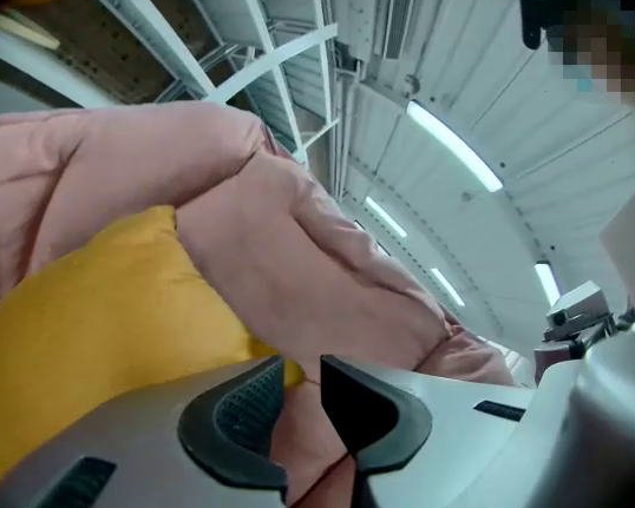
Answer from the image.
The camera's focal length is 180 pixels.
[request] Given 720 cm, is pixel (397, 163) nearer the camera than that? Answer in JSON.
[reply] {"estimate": true}
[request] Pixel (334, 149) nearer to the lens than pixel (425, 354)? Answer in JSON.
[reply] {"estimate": false}
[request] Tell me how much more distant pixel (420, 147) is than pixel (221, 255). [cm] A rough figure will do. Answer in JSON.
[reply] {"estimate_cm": 207}
